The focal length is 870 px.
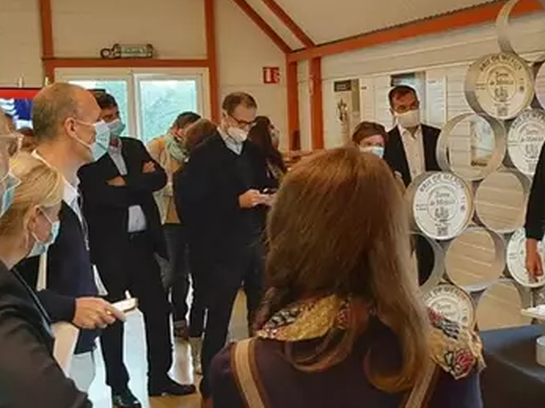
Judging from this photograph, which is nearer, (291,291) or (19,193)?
(291,291)

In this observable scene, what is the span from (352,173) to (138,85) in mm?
8777

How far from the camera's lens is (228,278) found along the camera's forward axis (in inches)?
184

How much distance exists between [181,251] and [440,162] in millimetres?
2167

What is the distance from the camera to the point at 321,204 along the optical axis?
1342 millimetres

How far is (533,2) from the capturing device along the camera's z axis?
16.5 ft

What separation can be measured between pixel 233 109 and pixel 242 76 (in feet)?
18.1

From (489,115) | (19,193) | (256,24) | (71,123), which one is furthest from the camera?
(256,24)

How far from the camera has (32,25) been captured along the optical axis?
9607mm

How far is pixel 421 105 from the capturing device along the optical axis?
6971 mm

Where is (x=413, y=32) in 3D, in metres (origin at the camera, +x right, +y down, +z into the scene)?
(1.13, -1.37, 6.84)

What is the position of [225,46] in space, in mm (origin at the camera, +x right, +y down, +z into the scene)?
(-525, -1808, 10102)

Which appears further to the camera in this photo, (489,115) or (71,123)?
(489,115)

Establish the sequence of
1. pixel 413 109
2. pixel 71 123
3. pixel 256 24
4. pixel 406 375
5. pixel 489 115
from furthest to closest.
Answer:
pixel 256 24 > pixel 413 109 > pixel 489 115 > pixel 71 123 > pixel 406 375

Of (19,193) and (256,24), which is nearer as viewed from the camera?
(19,193)

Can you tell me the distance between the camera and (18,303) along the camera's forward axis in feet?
4.13

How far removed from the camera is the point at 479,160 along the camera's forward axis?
5629 mm

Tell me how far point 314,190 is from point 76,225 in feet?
5.95

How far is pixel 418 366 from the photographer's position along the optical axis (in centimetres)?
128

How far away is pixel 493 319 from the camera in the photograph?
572cm

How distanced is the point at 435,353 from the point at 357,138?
4011mm

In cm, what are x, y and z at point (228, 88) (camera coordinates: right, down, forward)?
(-49, -132, 1010)

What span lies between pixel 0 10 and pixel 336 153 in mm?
8809
